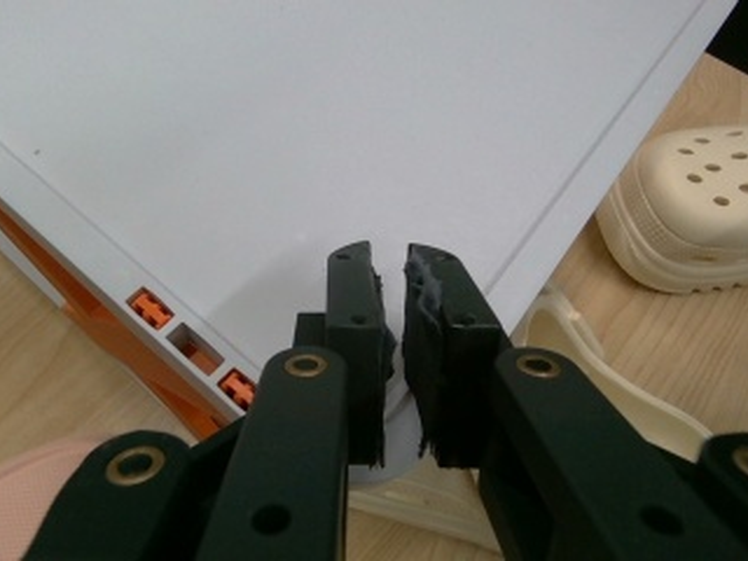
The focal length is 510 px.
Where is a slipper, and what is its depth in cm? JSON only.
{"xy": [716, 211], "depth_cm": 28.1}
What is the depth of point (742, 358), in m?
0.313
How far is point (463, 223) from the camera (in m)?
0.112
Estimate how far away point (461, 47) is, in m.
0.156
